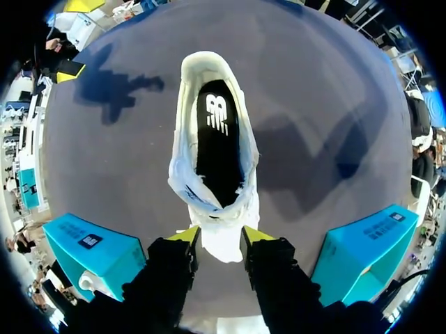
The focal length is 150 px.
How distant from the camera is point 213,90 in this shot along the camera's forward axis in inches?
7.15

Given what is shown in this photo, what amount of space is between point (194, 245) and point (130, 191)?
23.2 cm

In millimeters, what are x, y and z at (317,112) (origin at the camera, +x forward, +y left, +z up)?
(212, -176, 106)

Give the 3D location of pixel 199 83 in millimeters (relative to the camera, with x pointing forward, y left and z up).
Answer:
(153, 27, 104)

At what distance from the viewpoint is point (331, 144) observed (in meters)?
0.217

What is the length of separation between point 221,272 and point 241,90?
356 millimetres

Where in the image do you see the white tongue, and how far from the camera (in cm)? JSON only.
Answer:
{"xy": [222, 243], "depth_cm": 19.1}

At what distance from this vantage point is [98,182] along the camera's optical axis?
254 mm

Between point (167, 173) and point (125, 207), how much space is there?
0.133 m

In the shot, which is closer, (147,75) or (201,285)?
(147,75)

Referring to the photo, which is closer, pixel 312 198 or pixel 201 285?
pixel 312 198

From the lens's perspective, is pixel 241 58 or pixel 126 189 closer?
pixel 241 58

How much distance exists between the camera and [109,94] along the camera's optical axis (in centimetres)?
22.9

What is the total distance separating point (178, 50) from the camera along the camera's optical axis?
21.1cm

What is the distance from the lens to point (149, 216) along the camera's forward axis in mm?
254

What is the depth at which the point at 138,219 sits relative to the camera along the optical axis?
25.7 centimetres

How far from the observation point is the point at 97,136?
24.2 cm

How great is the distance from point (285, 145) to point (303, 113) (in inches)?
2.78
